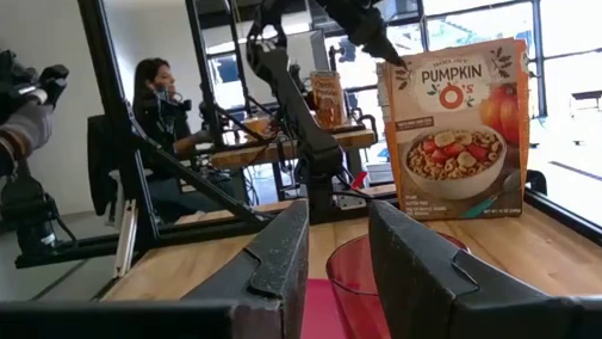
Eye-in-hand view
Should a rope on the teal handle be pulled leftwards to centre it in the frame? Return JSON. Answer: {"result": "yes"}
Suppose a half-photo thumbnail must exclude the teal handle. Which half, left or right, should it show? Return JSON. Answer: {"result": "left"}
